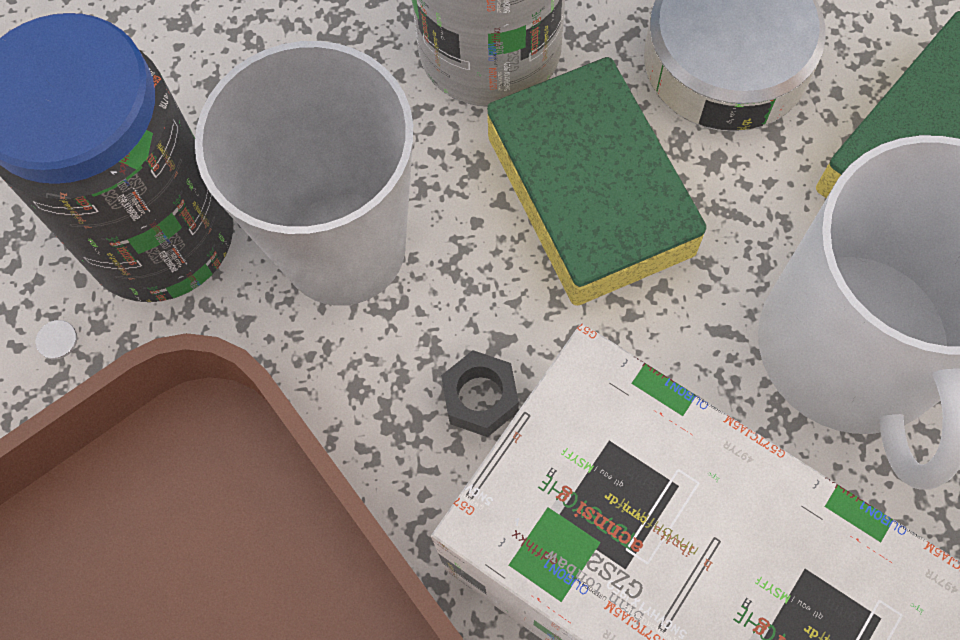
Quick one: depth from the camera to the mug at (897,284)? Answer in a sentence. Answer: Along the camera's viewing axis, the mug at (897,284) is 52.1 centimeters out.
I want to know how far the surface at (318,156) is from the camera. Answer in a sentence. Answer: The distance between the lens and the surface at (318,156) is 51.5 centimeters.
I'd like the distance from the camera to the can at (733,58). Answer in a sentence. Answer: The can at (733,58) has a depth from the camera of 53.0 centimeters.
